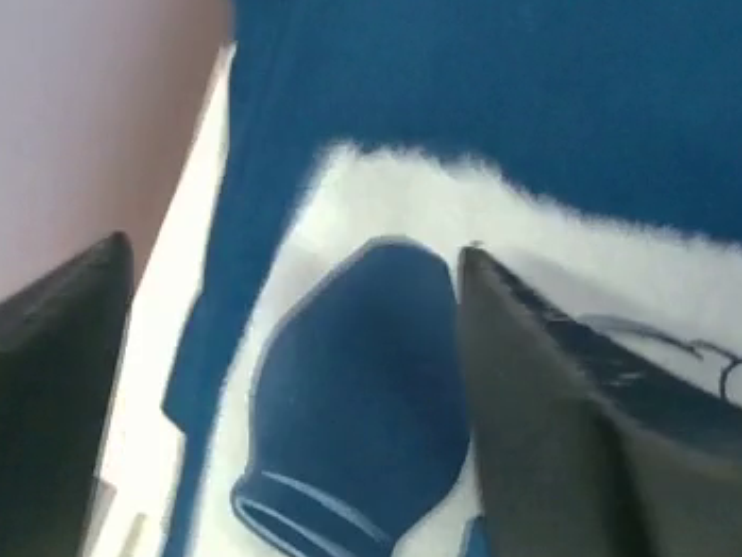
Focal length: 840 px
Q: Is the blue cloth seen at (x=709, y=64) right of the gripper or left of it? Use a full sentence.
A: The blue cloth seen at (x=709, y=64) is positioned to the gripper's right.
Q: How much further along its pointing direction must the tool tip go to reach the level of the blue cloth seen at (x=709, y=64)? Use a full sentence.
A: To be level with the blue cloth seen at (x=709, y=64), the gripper must still advance 5.3 cm.
